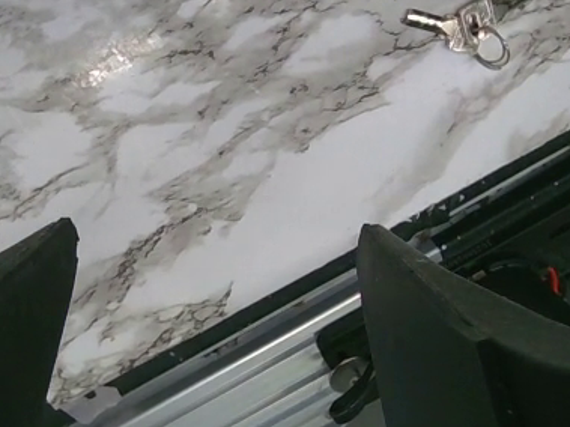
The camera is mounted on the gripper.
Between point [399, 185] and point [127, 71], which is nearer the lens?
point [127, 71]
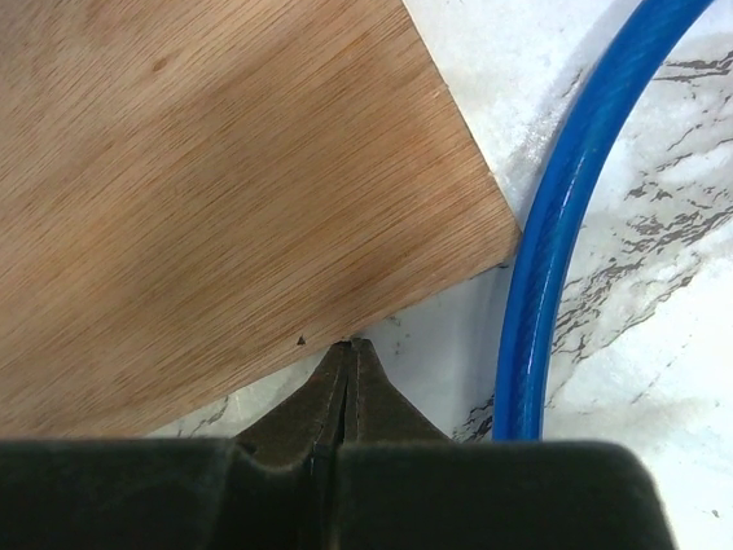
Between point [491, 391] and point [606, 515], which is nearer the lens?
point [606, 515]
